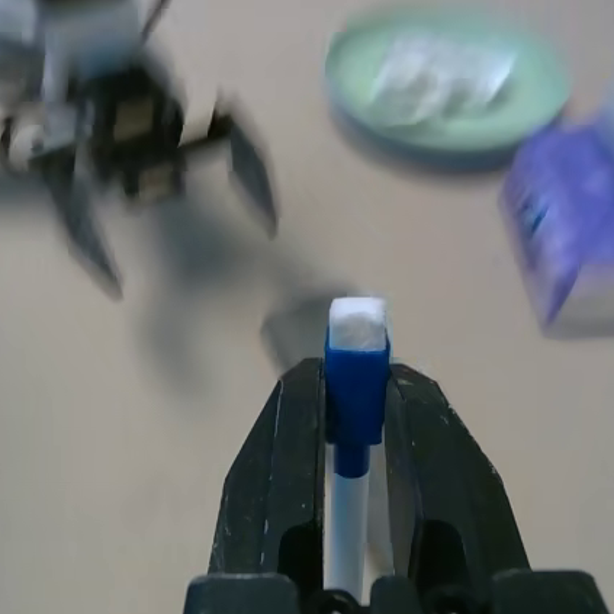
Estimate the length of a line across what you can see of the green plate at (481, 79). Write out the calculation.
Actual size ≈ 19.1 cm
Opposite edges: (327, 79), (569, 79)
Apparent size = 569 - 327 = 242 px
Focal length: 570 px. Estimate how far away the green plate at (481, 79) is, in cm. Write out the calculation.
Depth = focal length · actual size / apparent size = 570 · 19.1 / 242 = 45.0 cm
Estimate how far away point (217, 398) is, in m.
0.322
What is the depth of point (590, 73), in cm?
50.8
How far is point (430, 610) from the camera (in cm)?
6.3
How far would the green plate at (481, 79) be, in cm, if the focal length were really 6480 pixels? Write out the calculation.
Depth = focal length · actual size / apparent size = 6480 · 19.1 / 242 = 511.4 cm
